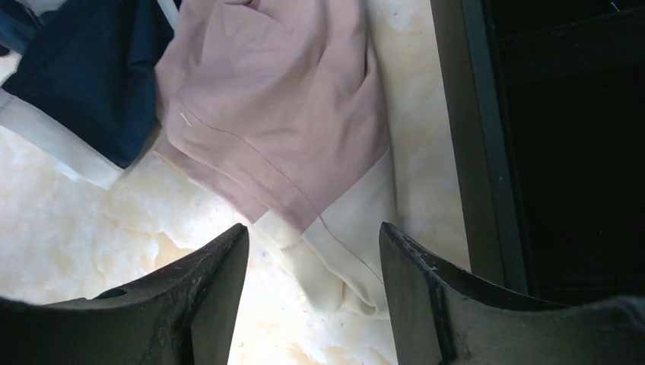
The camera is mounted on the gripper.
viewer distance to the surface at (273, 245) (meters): 0.191
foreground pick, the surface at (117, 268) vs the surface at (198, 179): surface at (198, 179)
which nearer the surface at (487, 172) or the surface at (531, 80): surface at (487, 172)
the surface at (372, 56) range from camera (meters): 0.170
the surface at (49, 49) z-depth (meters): 0.167
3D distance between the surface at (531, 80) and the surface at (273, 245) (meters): 0.155
